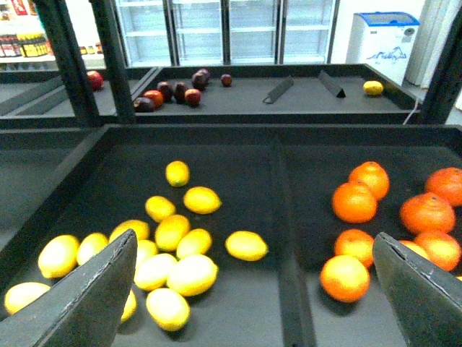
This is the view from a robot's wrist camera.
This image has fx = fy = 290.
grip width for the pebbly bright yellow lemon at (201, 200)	8.8 centimetres
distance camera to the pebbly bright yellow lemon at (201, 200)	68.0 centimetres
